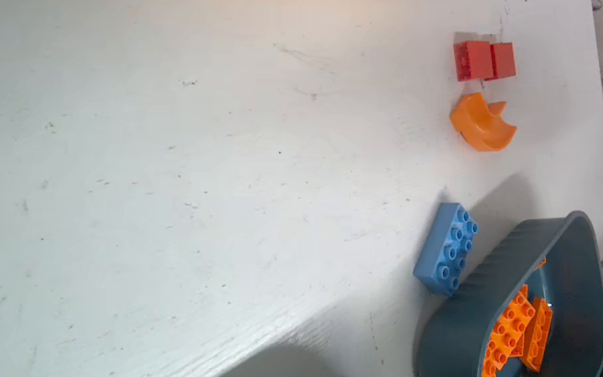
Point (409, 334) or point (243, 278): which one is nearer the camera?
point (243, 278)
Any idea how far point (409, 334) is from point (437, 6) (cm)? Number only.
25.3
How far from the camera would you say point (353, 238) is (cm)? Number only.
30.7
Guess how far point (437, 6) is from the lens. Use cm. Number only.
36.2
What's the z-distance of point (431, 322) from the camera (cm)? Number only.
34.1
